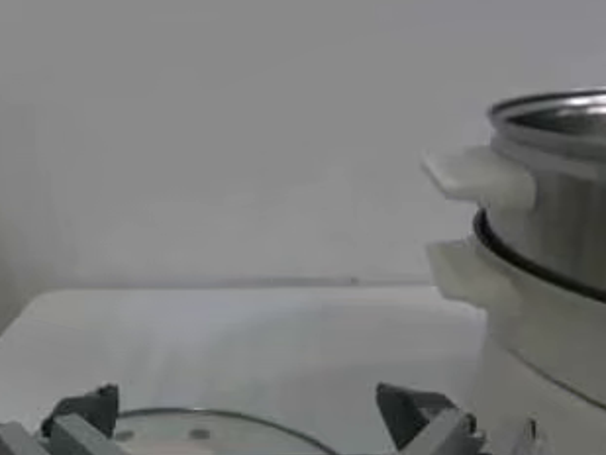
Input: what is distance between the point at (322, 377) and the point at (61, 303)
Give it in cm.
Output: About 31 cm
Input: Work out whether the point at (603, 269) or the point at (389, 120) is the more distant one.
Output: The point at (389, 120)
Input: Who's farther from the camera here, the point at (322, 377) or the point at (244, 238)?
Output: The point at (244, 238)
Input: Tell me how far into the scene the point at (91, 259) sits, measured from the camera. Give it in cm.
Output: About 71 cm
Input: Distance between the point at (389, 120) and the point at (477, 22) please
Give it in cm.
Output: About 12 cm
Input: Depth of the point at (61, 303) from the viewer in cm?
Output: About 67 cm
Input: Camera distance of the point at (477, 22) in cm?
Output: About 65 cm
